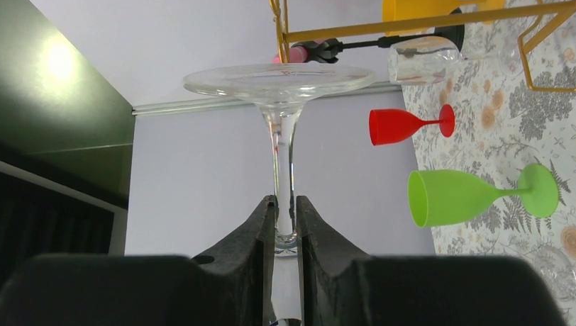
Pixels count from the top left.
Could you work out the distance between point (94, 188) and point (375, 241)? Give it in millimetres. 2024mm
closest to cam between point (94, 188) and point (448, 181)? Point (448, 181)
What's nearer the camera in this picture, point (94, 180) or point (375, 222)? Point (375, 222)
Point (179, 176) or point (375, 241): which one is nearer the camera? Point (375, 241)
